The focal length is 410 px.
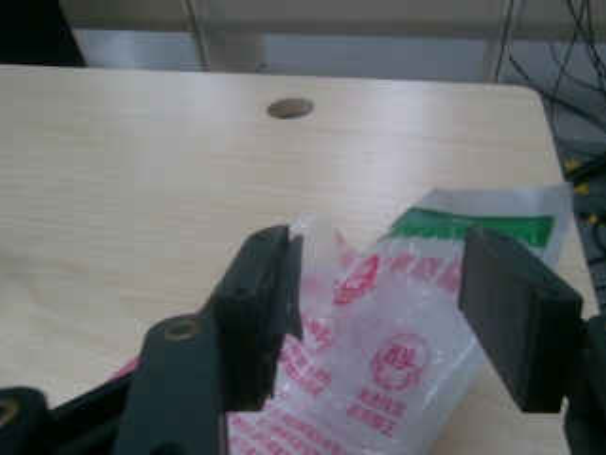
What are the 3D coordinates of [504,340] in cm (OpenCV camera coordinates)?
(4.1, 2.3, 7.9)

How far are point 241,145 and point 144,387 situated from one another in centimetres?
35.1

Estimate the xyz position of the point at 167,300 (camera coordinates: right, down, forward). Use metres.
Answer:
(-0.082, 0.045, 0.260)

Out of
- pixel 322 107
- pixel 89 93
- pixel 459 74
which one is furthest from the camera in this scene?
pixel 459 74

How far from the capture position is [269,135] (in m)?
0.400

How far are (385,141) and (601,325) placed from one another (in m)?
0.327

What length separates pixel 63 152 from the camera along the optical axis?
41.2 cm

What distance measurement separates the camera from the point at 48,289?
27.7 cm

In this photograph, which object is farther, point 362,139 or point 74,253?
point 362,139

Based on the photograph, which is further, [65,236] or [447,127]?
[447,127]

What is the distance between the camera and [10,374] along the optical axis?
0.766 ft

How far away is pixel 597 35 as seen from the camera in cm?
134.0

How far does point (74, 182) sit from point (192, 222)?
0.130m

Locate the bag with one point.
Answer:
[392, 332]

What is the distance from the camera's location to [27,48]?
47.60 inches

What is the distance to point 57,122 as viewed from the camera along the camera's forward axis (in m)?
0.463

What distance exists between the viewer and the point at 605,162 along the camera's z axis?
1.279 meters

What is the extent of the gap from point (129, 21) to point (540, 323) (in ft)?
6.804
